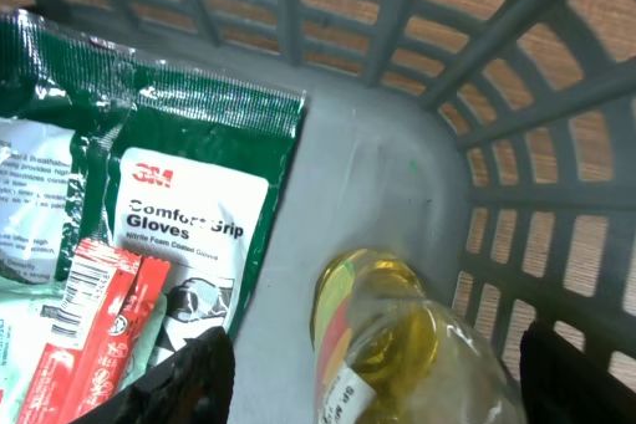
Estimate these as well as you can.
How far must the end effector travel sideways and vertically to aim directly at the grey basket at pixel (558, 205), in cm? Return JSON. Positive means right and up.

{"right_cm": 6.1, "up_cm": 1.3}

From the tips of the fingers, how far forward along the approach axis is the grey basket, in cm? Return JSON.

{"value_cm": 5.0}

